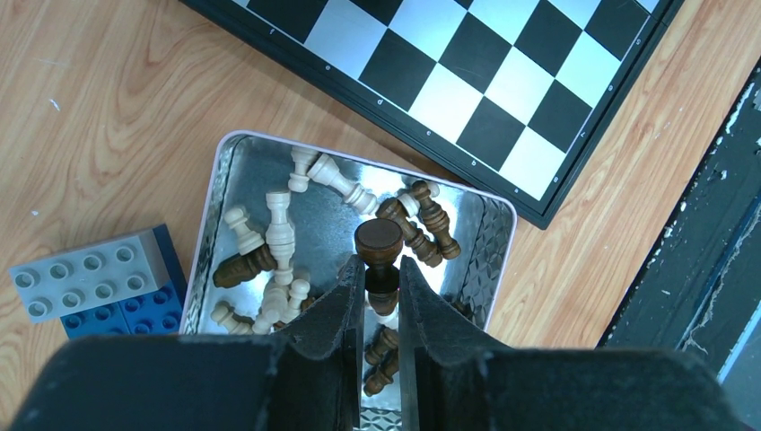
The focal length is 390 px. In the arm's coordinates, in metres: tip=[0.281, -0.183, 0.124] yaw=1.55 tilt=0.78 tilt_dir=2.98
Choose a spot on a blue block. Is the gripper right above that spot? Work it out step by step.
Blue block: at (99, 321)
Where the gripper would land: (360, 225)
Error right in the image ≈ -0.151 m
Error up in the image ≈ -0.051 m
Image right, in the arm's axes = (cos(yaw), sin(yaw)) = (cos(1.55), sin(1.55)) = (0.021, 1.000)
Image up, in the arm's axes = (-sin(yaw), cos(yaw)) = (-1.000, 0.021)
Move = error right × image right + error up × image up = -0.151 × (0.021, 1.000) + (-0.051) × (-1.000, 0.021) = (0.048, -0.152) m
New position = tip + move = (0.281, -0.183) + (0.048, -0.152) = (0.329, -0.335) m
Length of the move = √(0.048² + (-0.152)²) = 0.159 m
Lined up (within 0.02 m)? 0.159 ≥ 0.02, so no
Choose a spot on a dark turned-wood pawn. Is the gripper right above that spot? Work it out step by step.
Dark turned-wood pawn: at (379, 240)
Where the gripper would land: (360, 225)
Error right in the image ≈ -0.004 m
Error up in the image ≈ 0.013 m (measured in the arm's xy plane; from this camera angle, the point appears below the landing spot)
Image right, in the arm's axes = (cos(yaw), sin(yaw)) = (cos(1.55), sin(1.55)) = (0.021, 1.000)
Image up, in the arm's axes = (-sin(yaw), cos(yaw)) = (-1.000, 0.021)
Move = error right × image right + error up × image up = -0.004 × (0.021, 1.000) + 0.013 × (-1.000, 0.021) = (-0.013, -0.004) m
New position = tip + move = (0.281, -0.183) + (-0.013, -0.004) = (0.268, -0.187) m
Length of the move = √((-0.013)² + (-0.004)²) = 0.014 m
Lined up (within 0.02 m)? 0.014 < 0.02, so yes
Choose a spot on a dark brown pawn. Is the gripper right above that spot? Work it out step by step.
Dark brown pawn: at (434, 217)
Where the gripper would land: (360, 225)
Error right in the image ≈ 0.046 m
Error up in the image ≈ 0.008 m
Image right, in the arm's axes = (cos(yaw), sin(yaw)) = (cos(1.55), sin(1.55)) = (0.021, 1.000)
Image up, in the arm's axes = (-sin(yaw), cos(yaw)) = (-1.000, 0.021)
Move = error right × image right + error up × image up = 0.046 × (0.021, 1.000) + 0.008 × (-1.000, 0.021) = (-0.007, 0.046) m
New position = tip + move = (0.281, -0.183) + (-0.007, 0.046) = (0.274, -0.137) m
Length of the move = √((-0.007)² + 0.046²) = 0.047 m
Lined up (within 0.02 m)? 0.047 ≥ 0.02, so no
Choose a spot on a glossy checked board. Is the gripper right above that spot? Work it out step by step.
Glossy checked board: at (493, 80)
Where the gripper would land: (360, 225)
Error right in the image ≈ 0.081 m
Error up in the image ≈ 0.094 m
Image right, in the arm's axes = (cos(yaw), sin(yaw)) = (cos(1.55), sin(1.55)) = (0.021, 1.000)
Image up, in the arm's axes = (-sin(yaw), cos(yaw)) = (-1.000, 0.021)
Move = error right × image right + error up × image up = 0.081 × (0.021, 1.000) + 0.094 × (-1.000, 0.021) = (-0.092, 0.083) m
New position = tip + move = (0.281, -0.183) + (-0.092, 0.083) = (0.189, -0.100) m
Length of the move = √((-0.092)² + 0.083²) = 0.124 m
Lined up (within 0.02 m)? 0.124 ≥ 0.02, so no
